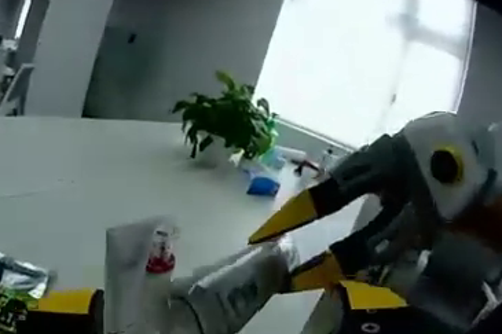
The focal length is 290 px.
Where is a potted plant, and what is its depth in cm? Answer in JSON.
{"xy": [224, 124], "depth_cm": 107.5}
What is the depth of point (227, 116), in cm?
107.3
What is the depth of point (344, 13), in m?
2.20
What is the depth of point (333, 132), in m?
2.36
